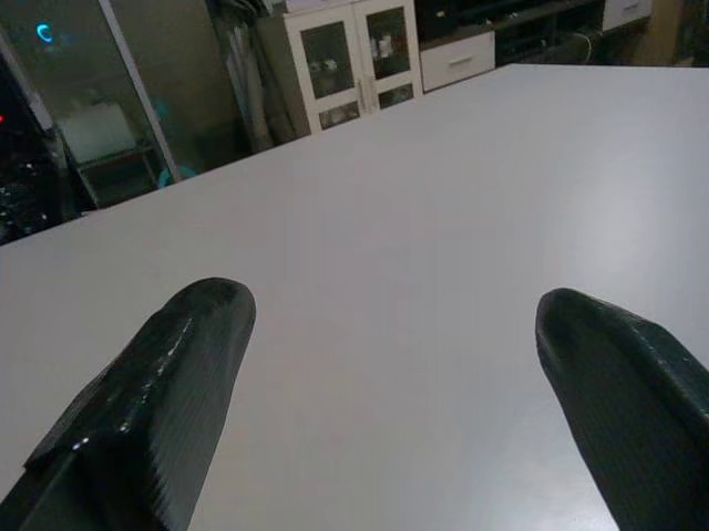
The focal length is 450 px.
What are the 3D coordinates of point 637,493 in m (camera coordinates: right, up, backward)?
(0.043, -0.036, -0.069)

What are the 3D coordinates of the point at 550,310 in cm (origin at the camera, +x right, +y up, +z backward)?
(4.2, -1.0, -9.8)

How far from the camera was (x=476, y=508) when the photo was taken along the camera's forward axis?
0.173 m

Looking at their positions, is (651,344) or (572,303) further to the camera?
(572,303)

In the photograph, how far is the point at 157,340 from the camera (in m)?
0.071

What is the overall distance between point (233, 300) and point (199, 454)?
31mm

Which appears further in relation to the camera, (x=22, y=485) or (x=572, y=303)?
(x=572, y=303)

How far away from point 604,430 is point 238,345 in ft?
0.237

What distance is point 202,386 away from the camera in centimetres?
7.5

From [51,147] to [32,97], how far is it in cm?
15.8

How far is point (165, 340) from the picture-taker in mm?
71

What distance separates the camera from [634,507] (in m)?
0.070

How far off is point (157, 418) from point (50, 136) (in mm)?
1168

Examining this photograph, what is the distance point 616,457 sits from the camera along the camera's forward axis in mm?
74

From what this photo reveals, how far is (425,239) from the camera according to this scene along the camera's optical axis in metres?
0.369

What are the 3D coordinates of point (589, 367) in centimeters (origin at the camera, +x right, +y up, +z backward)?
(4.2, -1.9, -8.2)

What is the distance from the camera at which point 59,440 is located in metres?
0.057

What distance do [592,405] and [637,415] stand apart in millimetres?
13

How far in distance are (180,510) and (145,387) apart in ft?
0.068

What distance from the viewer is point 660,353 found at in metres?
0.069

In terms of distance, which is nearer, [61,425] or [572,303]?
[61,425]
